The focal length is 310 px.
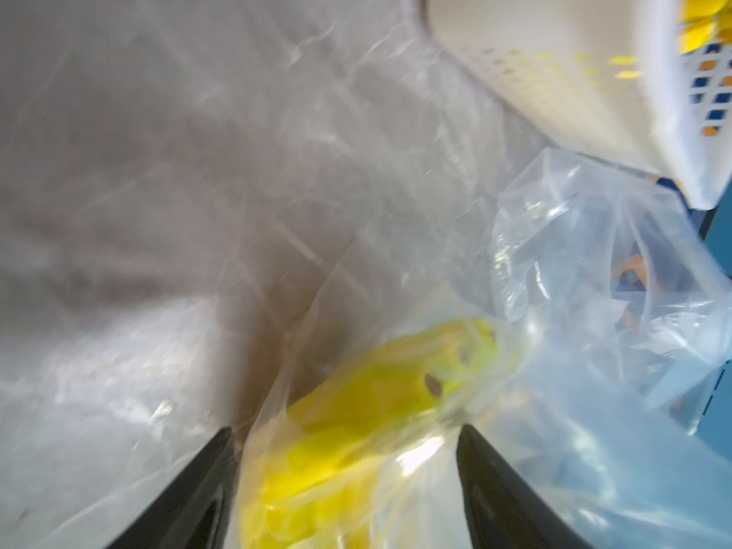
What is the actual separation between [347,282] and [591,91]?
0.135 meters

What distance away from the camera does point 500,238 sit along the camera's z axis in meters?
0.267

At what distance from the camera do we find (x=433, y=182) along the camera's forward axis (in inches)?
7.75

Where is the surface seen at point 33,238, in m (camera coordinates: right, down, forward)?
(-0.105, -0.011, 0.091)

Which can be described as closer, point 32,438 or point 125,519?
point 32,438

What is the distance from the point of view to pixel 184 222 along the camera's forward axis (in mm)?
116

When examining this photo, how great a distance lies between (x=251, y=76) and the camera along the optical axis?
116 mm

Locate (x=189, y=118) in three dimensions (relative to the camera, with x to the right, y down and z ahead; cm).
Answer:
(-6.5, -5.3, 10.8)

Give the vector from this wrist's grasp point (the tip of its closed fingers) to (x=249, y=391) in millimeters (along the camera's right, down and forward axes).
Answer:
(-55, 8, 61)

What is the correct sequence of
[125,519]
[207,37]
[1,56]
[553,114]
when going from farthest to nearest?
[553,114], [125,519], [207,37], [1,56]

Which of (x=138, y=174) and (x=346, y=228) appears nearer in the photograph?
(x=138, y=174)

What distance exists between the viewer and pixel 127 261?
0.108 meters

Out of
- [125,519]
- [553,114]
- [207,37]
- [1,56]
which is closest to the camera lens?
[1,56]

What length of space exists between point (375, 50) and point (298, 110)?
0.164 ft

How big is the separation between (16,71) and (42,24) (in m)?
0.014

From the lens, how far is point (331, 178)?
5.94 inches

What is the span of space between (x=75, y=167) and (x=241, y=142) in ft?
0.178

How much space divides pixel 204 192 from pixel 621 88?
155 mm

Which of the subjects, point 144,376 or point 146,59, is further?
point 144,376

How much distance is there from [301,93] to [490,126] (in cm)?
14.4

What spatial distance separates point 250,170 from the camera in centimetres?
12.6

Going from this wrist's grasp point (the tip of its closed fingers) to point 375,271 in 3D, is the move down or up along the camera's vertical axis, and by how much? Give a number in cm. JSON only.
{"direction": "up", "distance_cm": 5.1}

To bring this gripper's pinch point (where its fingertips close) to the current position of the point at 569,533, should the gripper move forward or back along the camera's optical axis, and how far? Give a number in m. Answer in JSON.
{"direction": "back", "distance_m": 0.033}

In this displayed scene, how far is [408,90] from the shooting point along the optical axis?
164mm

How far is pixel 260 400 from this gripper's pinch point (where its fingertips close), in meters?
0.085

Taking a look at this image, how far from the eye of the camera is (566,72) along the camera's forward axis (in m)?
0.128

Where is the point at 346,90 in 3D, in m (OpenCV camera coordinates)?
(-0.010, -0.081, 0.142)
